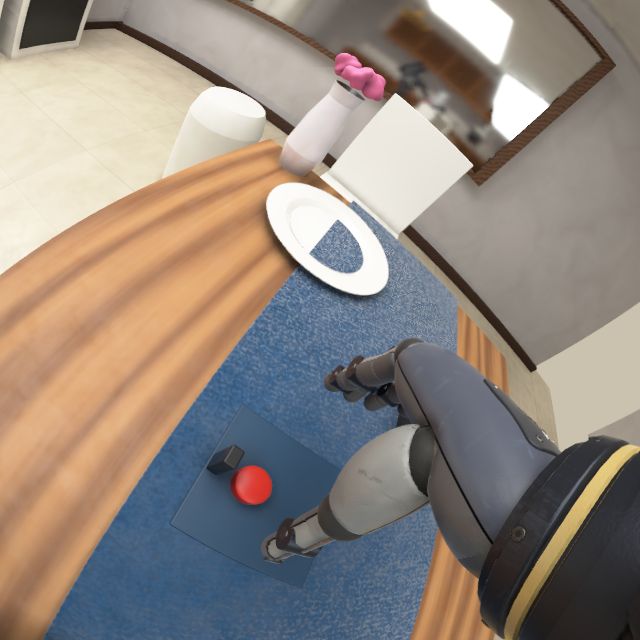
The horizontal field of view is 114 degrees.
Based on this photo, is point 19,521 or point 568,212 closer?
point 19,521

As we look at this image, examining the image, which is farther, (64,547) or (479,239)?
(479,239)

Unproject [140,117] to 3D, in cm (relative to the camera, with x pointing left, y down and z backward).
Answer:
(115.0, -129.7, -155.8)

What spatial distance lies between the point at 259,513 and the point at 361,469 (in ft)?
0.711

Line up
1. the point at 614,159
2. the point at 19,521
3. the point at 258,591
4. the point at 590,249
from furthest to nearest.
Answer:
the point at 590,249, the point at 614,159, the point at 258,591, the point at 19,521

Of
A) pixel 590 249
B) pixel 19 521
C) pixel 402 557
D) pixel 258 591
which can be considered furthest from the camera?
pixel 590 249

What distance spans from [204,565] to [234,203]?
1.545 feet

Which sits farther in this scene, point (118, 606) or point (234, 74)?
point (234, 74)

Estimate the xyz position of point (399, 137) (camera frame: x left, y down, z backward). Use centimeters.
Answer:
(-32.4, -74.4, -114.4)

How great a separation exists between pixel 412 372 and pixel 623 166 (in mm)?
3268

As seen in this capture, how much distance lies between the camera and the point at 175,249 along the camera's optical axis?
36.1 centimetres

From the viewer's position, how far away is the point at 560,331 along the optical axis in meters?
2.829

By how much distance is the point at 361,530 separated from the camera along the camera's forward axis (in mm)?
97

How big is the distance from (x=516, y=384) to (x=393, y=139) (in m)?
2.620

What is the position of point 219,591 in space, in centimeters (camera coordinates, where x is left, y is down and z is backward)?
(8.5, 22.9, -19.5)

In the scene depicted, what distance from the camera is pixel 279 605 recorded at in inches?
8.33

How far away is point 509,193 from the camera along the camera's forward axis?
7.495ft

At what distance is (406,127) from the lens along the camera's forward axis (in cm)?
110.8

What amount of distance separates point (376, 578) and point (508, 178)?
287.3cm

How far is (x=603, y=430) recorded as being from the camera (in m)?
3.740

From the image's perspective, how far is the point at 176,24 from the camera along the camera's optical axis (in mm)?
2081

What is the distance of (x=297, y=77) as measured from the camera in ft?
7.411

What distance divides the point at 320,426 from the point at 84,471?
247 millimetres
